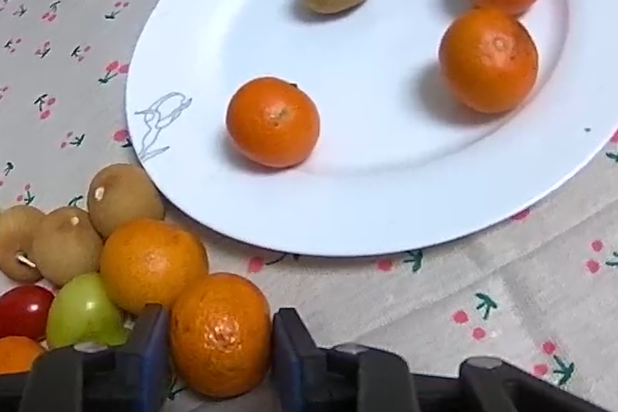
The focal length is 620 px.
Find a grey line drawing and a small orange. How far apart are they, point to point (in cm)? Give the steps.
Grey line drawing: at (172, 104), depth ≈ 23.8 cm
Small orange: at (273, 123), depth ≈ 18.8 cm
Difference in the image plane ≈ 3.7 cm
Depth difference = 23.8 - 18.8 = 5.0 cm
Total distance = √(difference in the image plane² + depth difference²) = √(3.7² + 5.0²) = 6.2 cm
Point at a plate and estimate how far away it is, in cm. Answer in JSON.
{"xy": [405, 170], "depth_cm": 17.9}
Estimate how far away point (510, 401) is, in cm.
7.4
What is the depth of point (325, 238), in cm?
17.5
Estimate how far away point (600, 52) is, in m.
0.165
